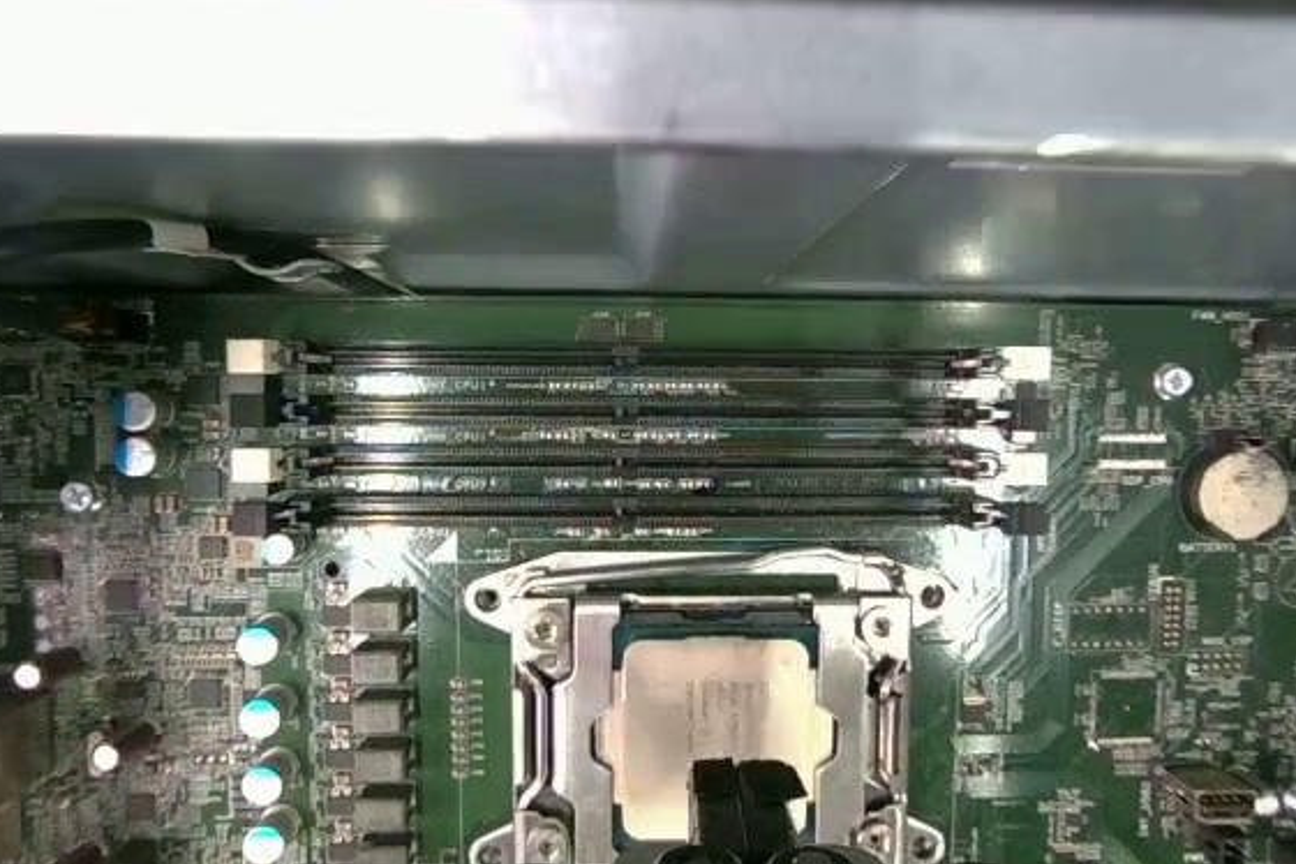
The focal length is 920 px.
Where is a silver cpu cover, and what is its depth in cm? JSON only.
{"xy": [636, 682], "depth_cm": 18.7}
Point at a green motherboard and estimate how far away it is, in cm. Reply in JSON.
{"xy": [319, 463], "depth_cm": 18.1}
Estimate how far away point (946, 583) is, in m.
0.197
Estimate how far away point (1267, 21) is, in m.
0.042
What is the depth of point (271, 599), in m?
0.189
